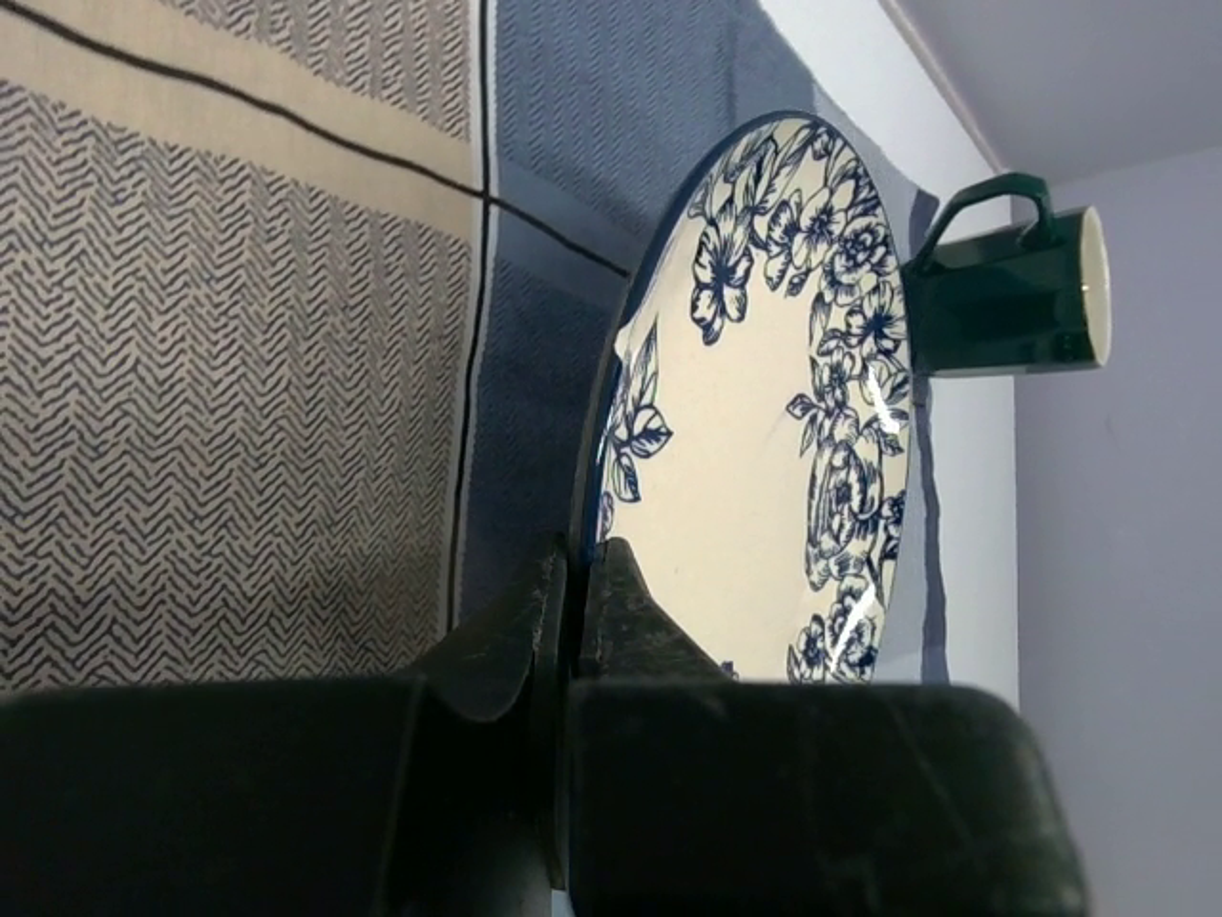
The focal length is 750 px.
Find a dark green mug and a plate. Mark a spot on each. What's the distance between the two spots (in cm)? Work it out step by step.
Dark green mug: at (1007, 300), depth: about 38.0 cm
Plate: at (749, 476), depth: about 22.2 cm
Offset across the image: about 18.3 cm
Depth offset = 38.0 - 22.2 = 15.8 cm
Distance = sqrt(offset across the image^2 + depth offset^2) = sqrt(18.3^2 + 15.8^2) = 24.2 cm
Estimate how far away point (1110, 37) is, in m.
0.545
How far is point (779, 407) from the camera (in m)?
0.235
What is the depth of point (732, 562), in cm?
21.9
